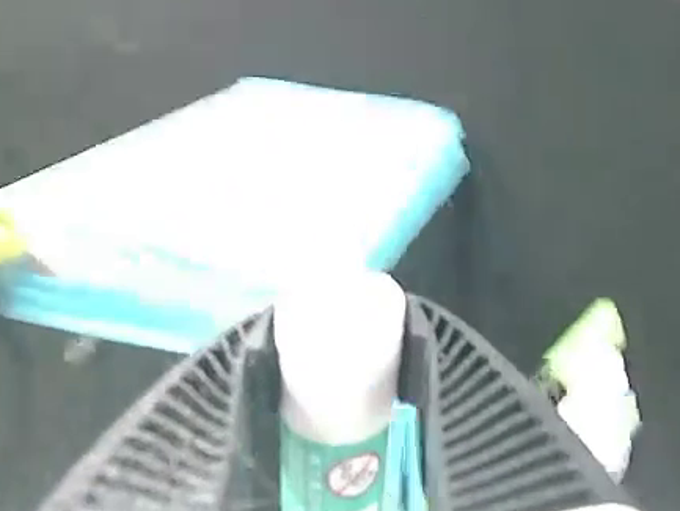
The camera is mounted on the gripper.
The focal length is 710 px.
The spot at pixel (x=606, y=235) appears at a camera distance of 13.1in.
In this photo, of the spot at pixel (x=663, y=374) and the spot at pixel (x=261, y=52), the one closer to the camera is the spot at pixel (x=663, y=374).
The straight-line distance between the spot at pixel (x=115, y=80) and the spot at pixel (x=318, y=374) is 14.2in.
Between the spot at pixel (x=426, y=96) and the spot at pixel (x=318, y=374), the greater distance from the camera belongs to the spot at pixel (x=426, y=96).
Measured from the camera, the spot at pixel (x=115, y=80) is 16.9in away.
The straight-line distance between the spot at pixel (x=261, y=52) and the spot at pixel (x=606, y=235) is 9.0in.
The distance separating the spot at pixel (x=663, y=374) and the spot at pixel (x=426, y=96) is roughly 7.5in.
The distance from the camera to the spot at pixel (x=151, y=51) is 17.3in.
